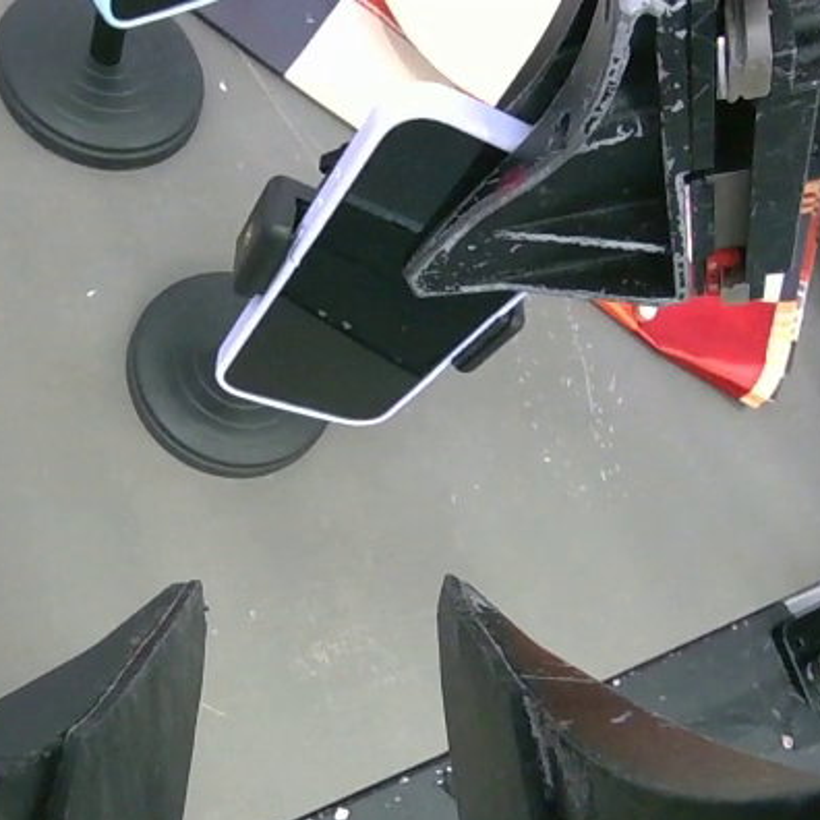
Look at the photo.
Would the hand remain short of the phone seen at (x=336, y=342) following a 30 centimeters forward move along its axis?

no

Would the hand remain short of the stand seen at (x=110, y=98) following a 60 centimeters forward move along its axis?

no

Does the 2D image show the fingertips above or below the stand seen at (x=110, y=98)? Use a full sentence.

In the 2D image, the fingertips are below the stand seen at (x=110, y=98).

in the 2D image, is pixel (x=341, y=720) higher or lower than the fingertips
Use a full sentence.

Pixel (x=341, y=720) is lower in the 2D image.

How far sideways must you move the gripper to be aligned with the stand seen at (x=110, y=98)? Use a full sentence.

Measured left/right from the fingertips, the stand seen at (x=110, y=98) sits 113 millimeters to the left.

